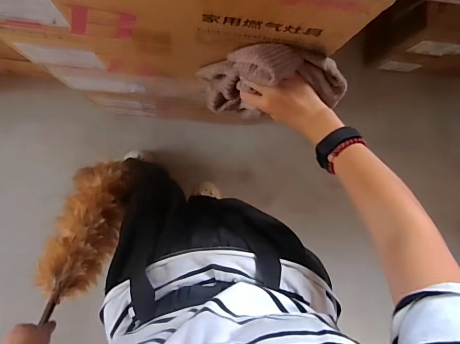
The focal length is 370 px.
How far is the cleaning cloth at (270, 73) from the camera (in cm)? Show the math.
Endpoints: (206, 101), (346, 81)
Actual span ~ 20.7 cm
Apparent span = sqrt((346 - 206)**2 + (101 - 81)**2) = 141 px
Depth = focal length * actual span / apparent span = 370 * 20.7 / 141 = 54.3 cm
